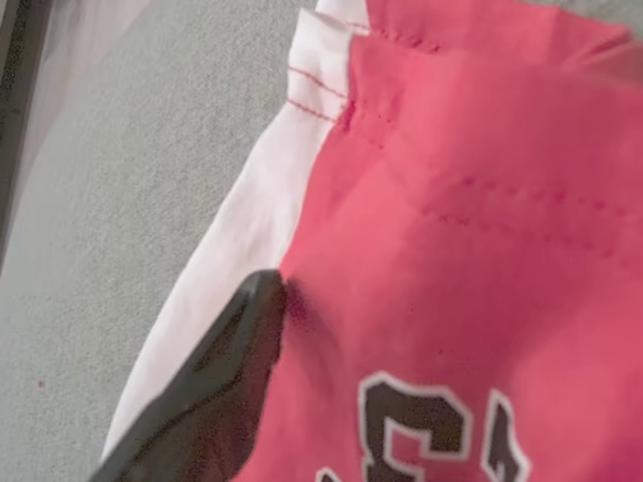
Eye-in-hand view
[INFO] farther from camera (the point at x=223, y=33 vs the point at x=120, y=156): point at x=120, y=156
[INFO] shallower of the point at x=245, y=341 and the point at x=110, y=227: point at x=245, y=341
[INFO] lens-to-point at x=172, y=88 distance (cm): 26.2
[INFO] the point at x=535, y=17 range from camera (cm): 9.6
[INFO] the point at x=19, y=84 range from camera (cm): 210.2
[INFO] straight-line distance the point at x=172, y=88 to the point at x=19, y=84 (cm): 209.8
